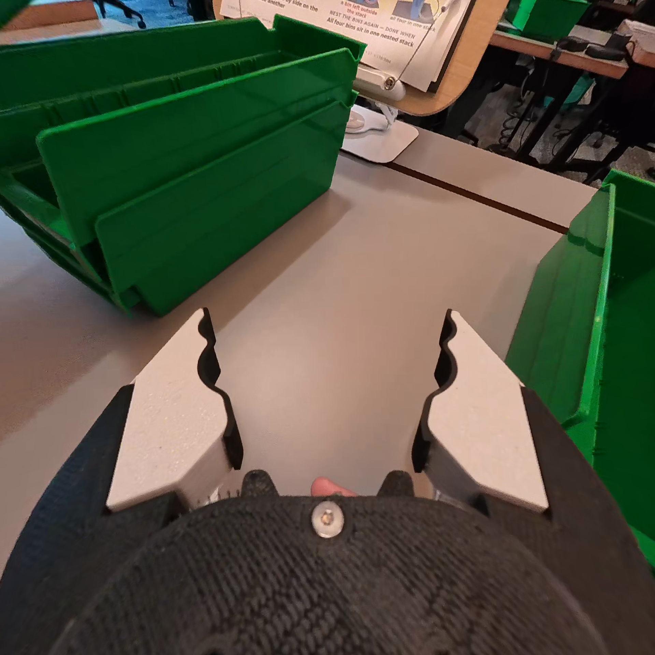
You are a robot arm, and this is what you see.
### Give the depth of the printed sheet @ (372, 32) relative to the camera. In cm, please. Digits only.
29.8

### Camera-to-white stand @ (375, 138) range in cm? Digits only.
45.1

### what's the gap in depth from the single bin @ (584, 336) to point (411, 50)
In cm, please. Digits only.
14.4

